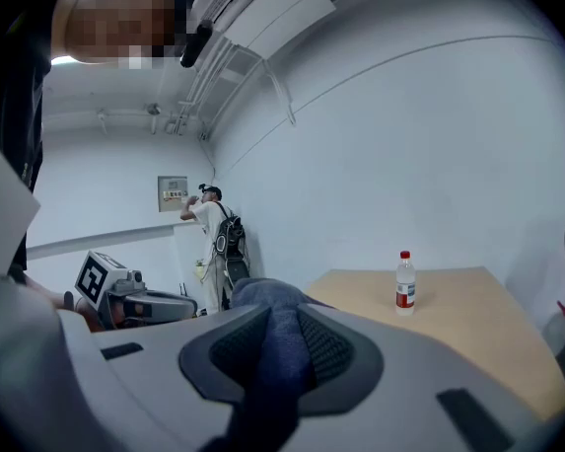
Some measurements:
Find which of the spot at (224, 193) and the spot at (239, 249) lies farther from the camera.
The spot at (224, 193).
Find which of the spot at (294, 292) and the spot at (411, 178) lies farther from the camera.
The spot at (411, 178).
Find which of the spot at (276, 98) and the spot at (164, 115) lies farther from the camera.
The spot at (164, 115).
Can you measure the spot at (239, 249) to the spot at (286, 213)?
Roughly 68 centimeters.
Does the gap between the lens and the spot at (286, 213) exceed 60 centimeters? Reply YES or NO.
YES.
